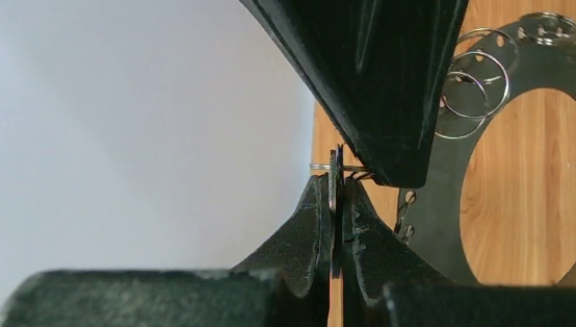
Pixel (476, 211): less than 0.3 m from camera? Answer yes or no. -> no
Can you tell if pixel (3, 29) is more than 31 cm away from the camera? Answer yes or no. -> yes
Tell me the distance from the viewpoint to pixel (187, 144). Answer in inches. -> about 28.0 in
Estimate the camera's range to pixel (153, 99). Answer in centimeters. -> about 69.0 cm
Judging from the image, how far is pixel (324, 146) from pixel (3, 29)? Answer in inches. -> about 18.4 in
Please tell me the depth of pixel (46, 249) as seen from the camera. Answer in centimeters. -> about 63.4 cm
